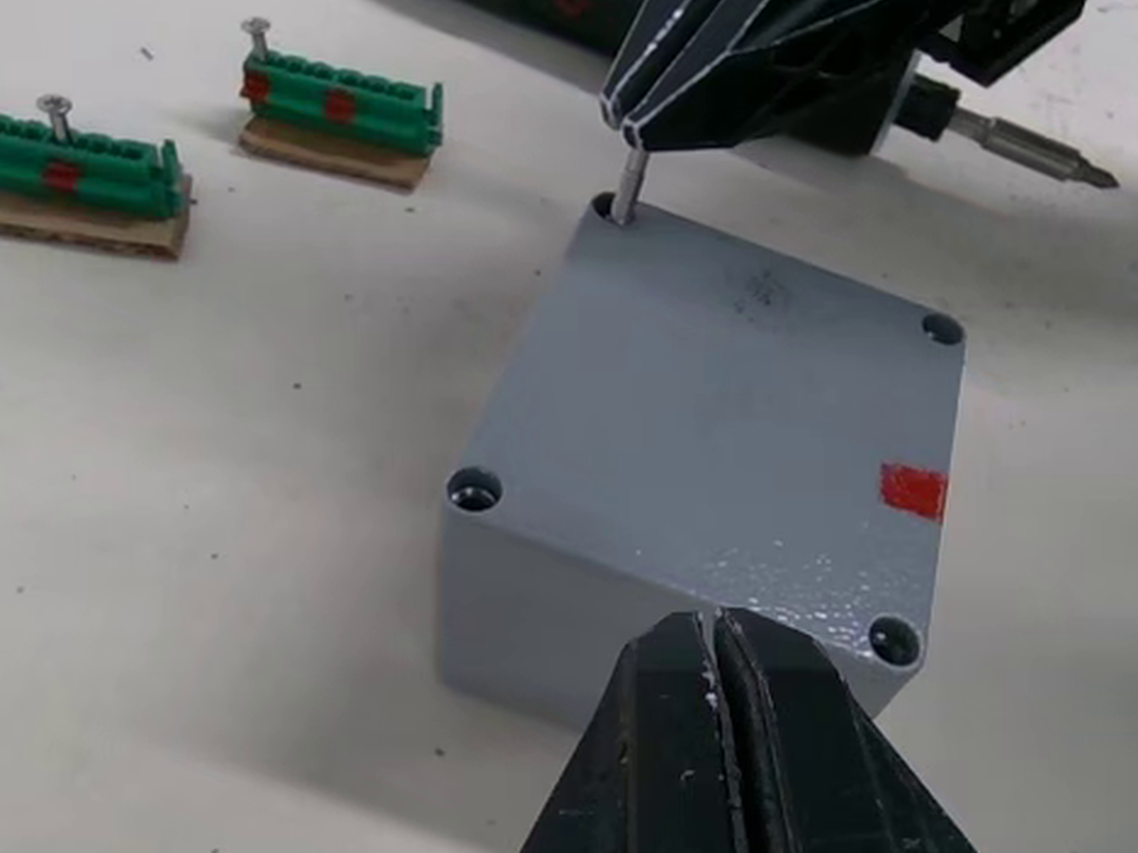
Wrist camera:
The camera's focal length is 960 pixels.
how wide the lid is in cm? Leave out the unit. 6.9
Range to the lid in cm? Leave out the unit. 14.3
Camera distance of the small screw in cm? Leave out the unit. 15.7
